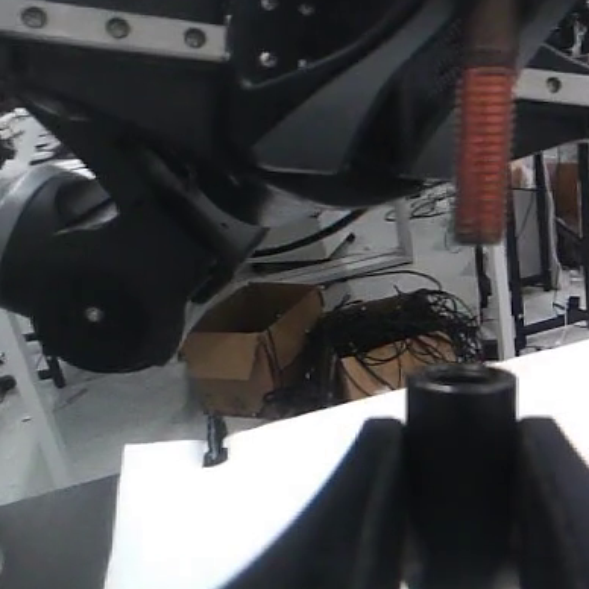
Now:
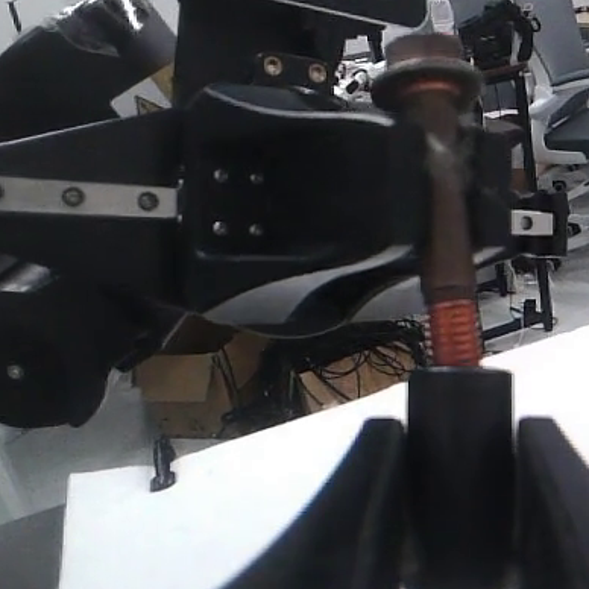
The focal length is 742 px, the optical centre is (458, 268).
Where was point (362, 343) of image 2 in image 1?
[403, 331]
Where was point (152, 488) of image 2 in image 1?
[205, 462]
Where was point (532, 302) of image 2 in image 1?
[576, 300]
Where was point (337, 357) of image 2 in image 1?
[379, 344]
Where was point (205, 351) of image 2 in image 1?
[252, 330]
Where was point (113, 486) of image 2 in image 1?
[164, 459]
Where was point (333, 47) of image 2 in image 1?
moved
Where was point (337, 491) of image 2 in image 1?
on the gripper
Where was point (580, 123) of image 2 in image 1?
out of view
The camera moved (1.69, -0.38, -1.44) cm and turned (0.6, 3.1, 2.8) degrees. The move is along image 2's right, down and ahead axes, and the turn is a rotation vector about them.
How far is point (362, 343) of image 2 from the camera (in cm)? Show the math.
Match in image 1: (403, 331)
Lens distortion: small
Without the rotation = (403, 331) rotated by (-0.6, -3.1, -2.8) degrees = (366, 343)
Shift in x = 366 - 362 = 4 px, too small to triangulate
Depth by eye ≈ 209.8 cm
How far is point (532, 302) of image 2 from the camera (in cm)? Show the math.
Match in image 1: (576, 300)
Lens distortion: small
Without the rotation = (576, 300) rotated by (-0.6, -3.1, -2.8) degrees = (537, 303)
Shift in x = 537 - 532 = 5 px, too small to triangulate
Depth by eye ≈ 252.0 cm
